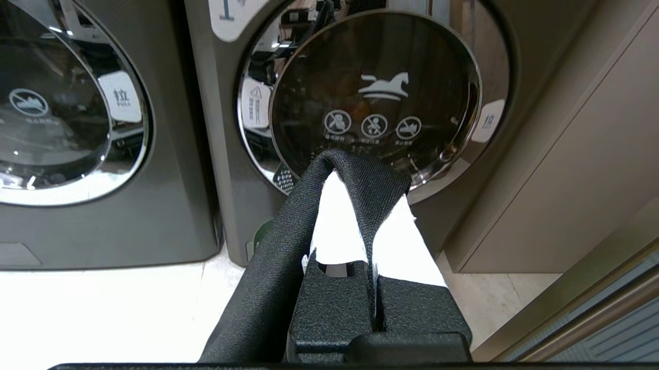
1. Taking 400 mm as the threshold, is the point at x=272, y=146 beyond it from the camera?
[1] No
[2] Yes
[2] Yes
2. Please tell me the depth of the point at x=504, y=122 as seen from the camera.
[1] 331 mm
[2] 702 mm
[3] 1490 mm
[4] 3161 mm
[2] 702 mm
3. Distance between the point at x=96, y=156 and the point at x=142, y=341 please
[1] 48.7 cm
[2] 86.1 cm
[1] 48.7 cm
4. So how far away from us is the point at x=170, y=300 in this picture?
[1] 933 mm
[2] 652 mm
[1] 933 mm
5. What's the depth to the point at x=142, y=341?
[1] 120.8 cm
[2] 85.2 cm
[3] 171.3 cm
[2] 85.2 cm
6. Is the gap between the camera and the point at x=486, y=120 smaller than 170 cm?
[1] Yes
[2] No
[1] Yes
